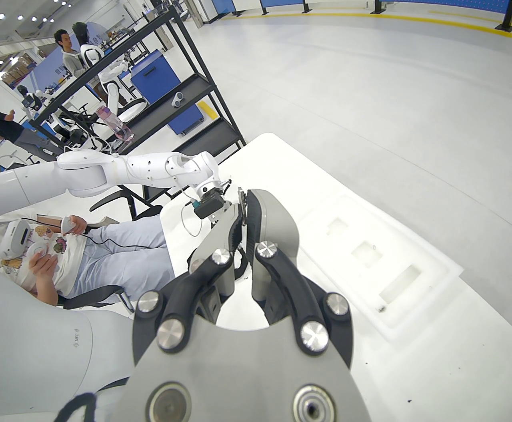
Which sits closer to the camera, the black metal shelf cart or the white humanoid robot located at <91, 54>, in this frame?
Going with the black metal shelf cart.
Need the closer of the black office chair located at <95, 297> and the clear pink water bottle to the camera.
the black office chair
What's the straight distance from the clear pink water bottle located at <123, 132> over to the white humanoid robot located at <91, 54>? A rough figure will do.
Close to 204 centimeters.
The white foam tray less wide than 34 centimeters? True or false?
true
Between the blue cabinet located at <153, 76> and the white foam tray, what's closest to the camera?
Closer: the white foam tray
